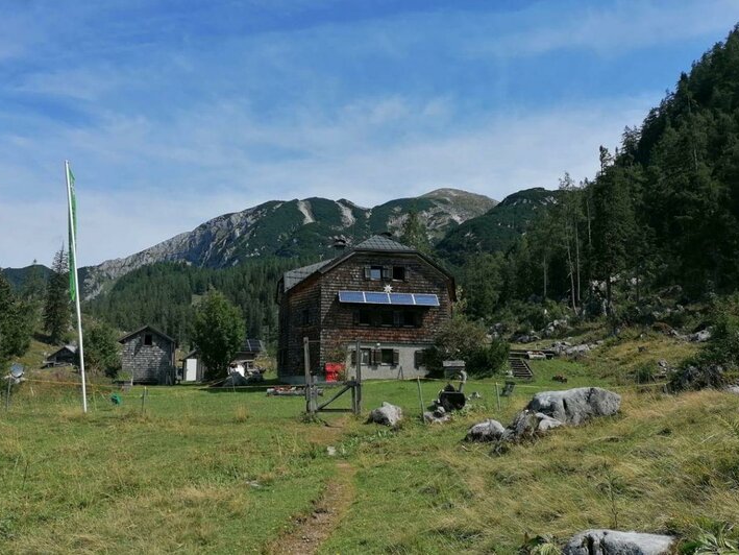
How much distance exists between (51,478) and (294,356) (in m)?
34.7

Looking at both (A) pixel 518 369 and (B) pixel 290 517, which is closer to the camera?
(B) pixel 290 517

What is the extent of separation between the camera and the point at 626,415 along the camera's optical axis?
635 inches

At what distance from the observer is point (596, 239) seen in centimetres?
6786

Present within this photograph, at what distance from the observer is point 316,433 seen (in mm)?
21471

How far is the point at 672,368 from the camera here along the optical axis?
111 feet

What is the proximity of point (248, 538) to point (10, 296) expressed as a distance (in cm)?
6403

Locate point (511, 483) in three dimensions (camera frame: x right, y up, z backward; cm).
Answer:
(269, -392, -1199)

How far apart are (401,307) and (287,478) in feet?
111

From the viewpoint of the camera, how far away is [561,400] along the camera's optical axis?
17099 millimetres

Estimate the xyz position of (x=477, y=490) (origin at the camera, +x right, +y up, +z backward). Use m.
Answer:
(2.01, -3.96, -11.67)

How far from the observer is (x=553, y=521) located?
29.3 feet

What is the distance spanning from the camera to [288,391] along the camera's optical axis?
37.0 m

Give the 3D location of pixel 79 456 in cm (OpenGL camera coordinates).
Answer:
(-828, -511, -1744)

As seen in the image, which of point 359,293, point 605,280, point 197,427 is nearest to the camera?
point 197,427

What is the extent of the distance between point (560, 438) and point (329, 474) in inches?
226

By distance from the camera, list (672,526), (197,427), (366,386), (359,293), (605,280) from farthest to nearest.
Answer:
1. (605,280)
2. (359,293)
3. (366,386)
4. (197,427)
5. (672,526)

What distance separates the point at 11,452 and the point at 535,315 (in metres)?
62.2

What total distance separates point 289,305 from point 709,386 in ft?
125

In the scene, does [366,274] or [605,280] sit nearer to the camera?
[366,274]

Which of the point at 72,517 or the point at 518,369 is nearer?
the point at 72,517

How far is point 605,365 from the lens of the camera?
4361 centimetres

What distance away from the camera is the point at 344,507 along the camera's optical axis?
1277cm
